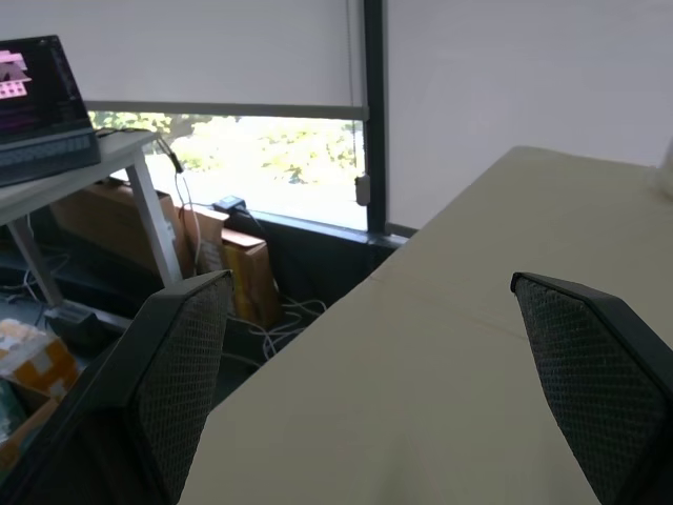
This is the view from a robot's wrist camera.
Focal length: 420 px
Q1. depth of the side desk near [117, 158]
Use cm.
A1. 92.2 centimeters

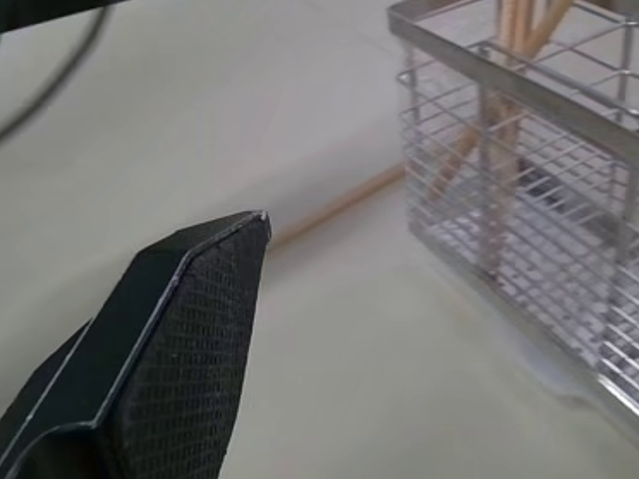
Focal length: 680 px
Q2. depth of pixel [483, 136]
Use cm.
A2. 27.1 centimeters

